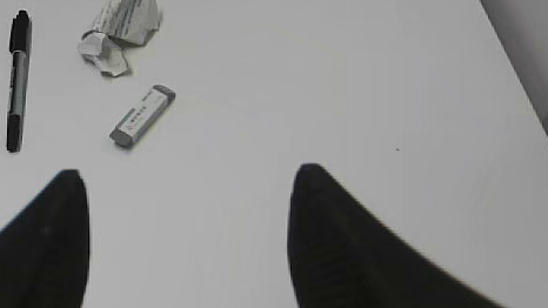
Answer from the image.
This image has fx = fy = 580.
Compared with the jaws, is the pen seen at (21, 25) on the left or the right? Use a full sentence.
Measured against the claw, the pen seen at (21, 25) lies left.

Would the gripper still be short of the pen seen at (21, 25) after advancing 0.17 meters in the direction it points? Return a boolean.
True

